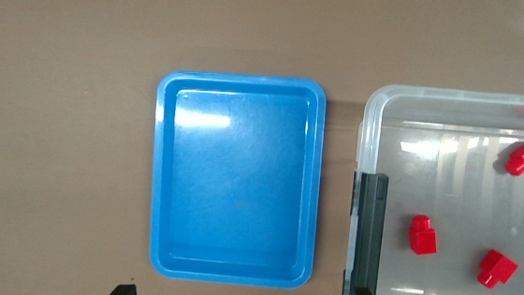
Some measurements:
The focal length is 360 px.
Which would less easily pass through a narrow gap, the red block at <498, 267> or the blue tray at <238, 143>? The blue tray.
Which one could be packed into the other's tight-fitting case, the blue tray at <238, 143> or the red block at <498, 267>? The red block.
